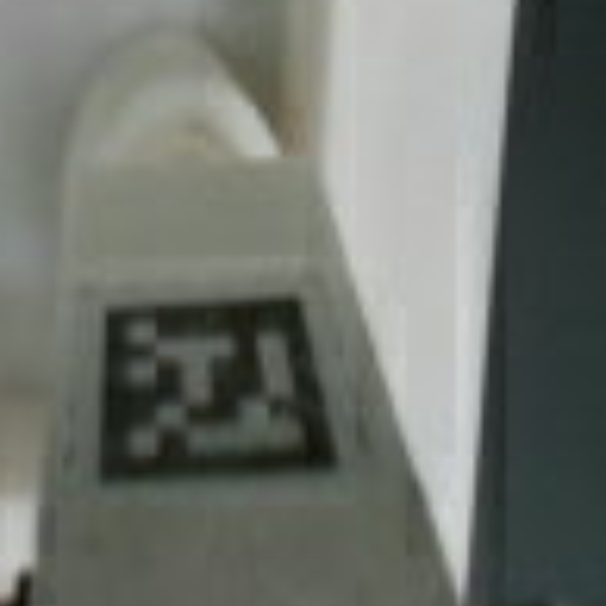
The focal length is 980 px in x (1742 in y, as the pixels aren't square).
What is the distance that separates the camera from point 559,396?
18.5cm

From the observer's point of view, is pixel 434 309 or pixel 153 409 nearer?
pixel 153 409

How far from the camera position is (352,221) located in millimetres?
139

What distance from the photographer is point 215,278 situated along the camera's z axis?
0.293ft

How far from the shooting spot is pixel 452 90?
139 mm

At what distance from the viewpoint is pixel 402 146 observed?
13.9cm

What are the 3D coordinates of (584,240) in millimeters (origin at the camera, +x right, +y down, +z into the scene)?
(48, -7, 181)

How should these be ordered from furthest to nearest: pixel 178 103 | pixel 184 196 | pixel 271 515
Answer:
pixel 178 103 → pixel 184 196 → pixel 271 515

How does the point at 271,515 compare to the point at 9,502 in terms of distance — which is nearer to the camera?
the point at 271,515

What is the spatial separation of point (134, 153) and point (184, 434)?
0.185 feet

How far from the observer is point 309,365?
83 millimetres

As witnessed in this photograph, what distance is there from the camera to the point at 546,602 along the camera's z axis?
191mm

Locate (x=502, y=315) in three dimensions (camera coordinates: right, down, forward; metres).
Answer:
(0.034, 0.001, 0.180)

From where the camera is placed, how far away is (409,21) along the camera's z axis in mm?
136

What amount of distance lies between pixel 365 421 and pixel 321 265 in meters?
0.016

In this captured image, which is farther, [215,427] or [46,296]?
[46,296]

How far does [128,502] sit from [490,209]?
0.272 ft

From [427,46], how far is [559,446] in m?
0.066

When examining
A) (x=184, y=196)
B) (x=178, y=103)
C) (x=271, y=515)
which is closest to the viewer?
(x=271, y=515)

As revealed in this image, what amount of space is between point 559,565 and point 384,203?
70 millimetres

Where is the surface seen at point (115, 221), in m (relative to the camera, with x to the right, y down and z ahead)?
(-0.018, -0.004, 0.093)

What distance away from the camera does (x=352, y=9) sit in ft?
0.439
